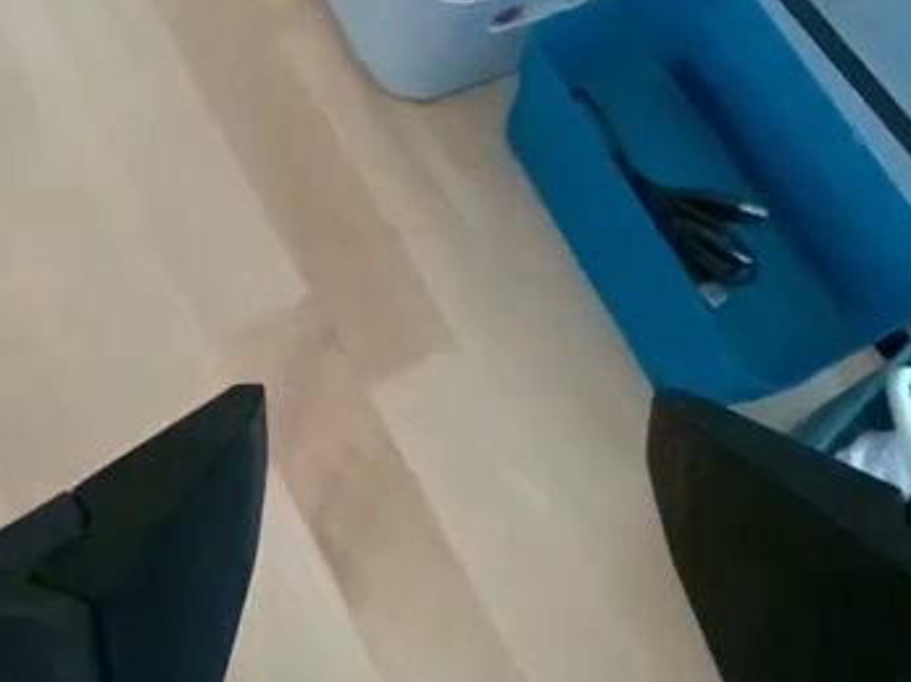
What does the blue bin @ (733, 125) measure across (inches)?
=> 5.5 inches
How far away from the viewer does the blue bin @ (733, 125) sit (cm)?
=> 43.8 centimetres
